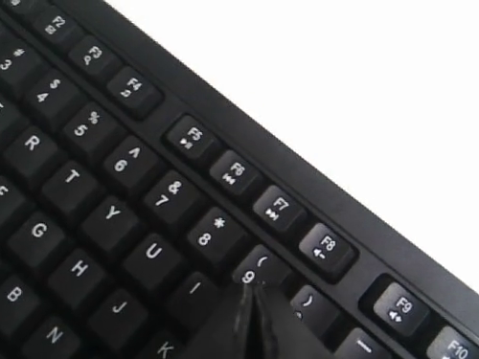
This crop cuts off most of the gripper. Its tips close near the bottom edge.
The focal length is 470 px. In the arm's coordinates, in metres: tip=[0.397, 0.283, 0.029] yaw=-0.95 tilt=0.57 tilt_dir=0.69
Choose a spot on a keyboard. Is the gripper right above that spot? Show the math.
Keyboard: at (111, 191)
Where the gripper would land: (253, 337)
Gap right in the picture ≈ -0.047 m
Gap up in the picture ≈ 0.046 m
Picture right, in the arm's axes = (cos(yaw), sin(yaw)) = (cos(-0.95), sin(-0.95)) = (0.582, -0.813)
Picture up, in the arm's axes = (-sin(yaw), cos(yaw)) = (0.813, 0.582)
Move = gap right × picture right + gap up × picture up = -0.047 × (0.582, -0.813) + 0.046 × (0.813, 0.582) = (0.010, 0.065) m
Target = tip + move = (0.397, 0.283) + (0.010, 0.065) = (0.407, 0.348) m
Distance to move = √(0.010² + 0.065²) = 0.066 m
Lined up (within 0.02 m)? 0.066 ≥ 0.02, so no
